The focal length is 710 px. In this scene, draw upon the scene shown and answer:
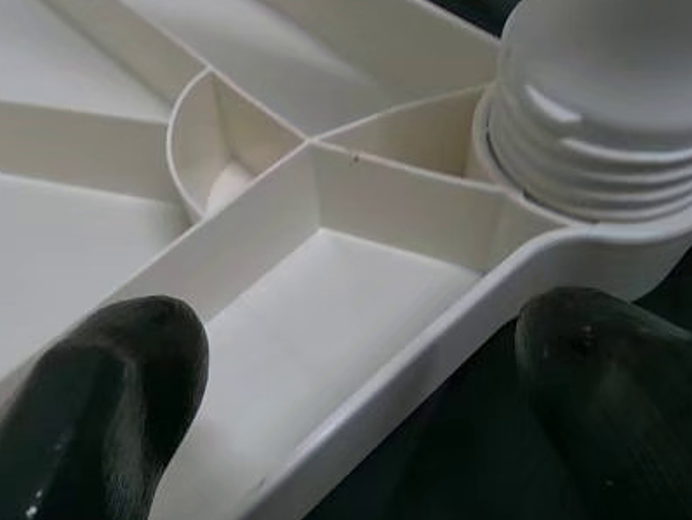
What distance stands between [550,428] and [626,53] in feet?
0.213

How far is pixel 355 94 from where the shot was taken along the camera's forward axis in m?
0.218

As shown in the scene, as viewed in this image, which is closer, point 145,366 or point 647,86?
point 145,366

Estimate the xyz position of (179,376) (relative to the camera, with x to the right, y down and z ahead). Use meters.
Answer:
(-0.020, 0.014, 0.086)

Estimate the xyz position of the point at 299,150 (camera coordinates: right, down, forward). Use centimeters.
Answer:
(-1.1, -2.5, 16.2)

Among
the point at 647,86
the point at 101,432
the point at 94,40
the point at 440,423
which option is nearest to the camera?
the point at 101,432

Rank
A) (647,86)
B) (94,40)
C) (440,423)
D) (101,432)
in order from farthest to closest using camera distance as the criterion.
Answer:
(94,40) > (440,423) > (647,86) > (101,432)

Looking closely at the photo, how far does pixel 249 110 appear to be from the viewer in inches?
7.01

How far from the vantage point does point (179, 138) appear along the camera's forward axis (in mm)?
177

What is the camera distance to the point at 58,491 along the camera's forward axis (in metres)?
0.059

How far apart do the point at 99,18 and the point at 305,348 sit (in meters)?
0.132

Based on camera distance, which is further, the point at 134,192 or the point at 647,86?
the point at 134,192

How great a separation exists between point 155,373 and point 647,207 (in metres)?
0.102

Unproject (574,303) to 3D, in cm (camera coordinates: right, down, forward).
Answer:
(2.9, 0.6, 9.3)

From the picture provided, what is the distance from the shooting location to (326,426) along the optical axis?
0.121 meters

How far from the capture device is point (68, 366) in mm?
72

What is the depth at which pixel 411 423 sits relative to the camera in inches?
6.45

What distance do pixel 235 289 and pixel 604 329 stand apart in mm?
105

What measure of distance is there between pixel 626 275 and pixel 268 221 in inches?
3.19

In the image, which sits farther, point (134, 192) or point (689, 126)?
point (134, 192)

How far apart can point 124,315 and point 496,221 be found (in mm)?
92

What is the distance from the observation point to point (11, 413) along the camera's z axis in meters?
0.067

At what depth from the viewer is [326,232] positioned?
183mm
